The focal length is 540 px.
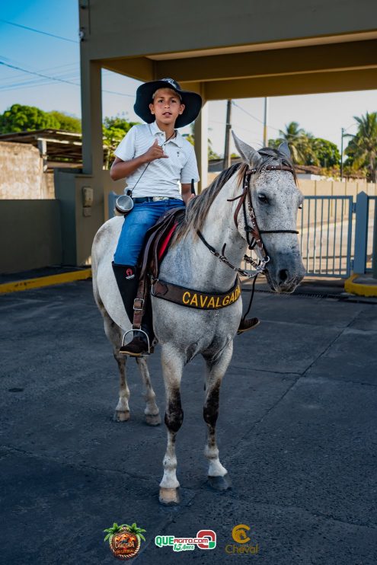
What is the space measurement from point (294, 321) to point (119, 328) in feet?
13.7

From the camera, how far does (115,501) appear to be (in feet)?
10.9

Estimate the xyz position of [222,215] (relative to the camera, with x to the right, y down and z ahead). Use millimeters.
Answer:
(200, -390, 3150)

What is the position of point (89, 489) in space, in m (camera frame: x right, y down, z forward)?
(-0.64, 1.34, 3.49)

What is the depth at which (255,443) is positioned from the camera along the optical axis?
415cm

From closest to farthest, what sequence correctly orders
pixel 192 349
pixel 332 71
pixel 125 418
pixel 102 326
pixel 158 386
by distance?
pixel 192 349
pixel 125 418
pixel 158 386
pixel 102 326
pixel 332 71

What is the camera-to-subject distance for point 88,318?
27.8ft

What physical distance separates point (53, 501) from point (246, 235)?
2030 mm

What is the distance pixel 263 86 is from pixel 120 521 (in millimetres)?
14199

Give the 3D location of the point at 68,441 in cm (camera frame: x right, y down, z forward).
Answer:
(-94, 124, 421)

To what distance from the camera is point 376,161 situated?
72812mm

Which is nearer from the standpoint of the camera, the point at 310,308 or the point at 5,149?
the point at 310,308

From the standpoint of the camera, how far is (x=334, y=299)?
9.94 meters

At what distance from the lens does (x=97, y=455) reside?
3.97m

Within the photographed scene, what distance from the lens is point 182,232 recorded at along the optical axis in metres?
3.43

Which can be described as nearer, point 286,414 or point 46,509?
point 46,509

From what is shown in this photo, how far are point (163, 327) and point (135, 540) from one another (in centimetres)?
120

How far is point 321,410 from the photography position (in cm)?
480

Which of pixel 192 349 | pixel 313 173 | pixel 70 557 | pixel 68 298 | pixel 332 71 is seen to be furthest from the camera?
pixel 313 173

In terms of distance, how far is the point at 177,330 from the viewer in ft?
10.8

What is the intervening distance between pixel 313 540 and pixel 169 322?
1.46 metres

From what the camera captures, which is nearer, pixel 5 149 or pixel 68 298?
pixel 68 298

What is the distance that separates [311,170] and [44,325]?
171 ft
